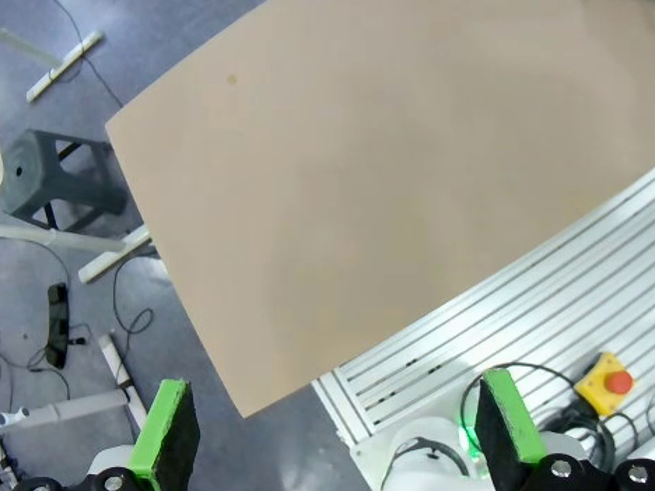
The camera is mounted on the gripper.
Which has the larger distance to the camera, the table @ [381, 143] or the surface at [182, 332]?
The surface at [182, 332] is the farther one.

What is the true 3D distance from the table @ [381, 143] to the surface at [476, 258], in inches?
I'd say 8.7 inches.

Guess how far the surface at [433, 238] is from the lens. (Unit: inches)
It's 28.2 inches away.

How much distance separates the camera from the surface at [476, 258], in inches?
I'd estimate 27.4 inches.

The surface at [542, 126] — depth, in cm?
Depth: 69.0 centimeters.

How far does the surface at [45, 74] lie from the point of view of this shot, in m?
Depth: 2.128 meters.

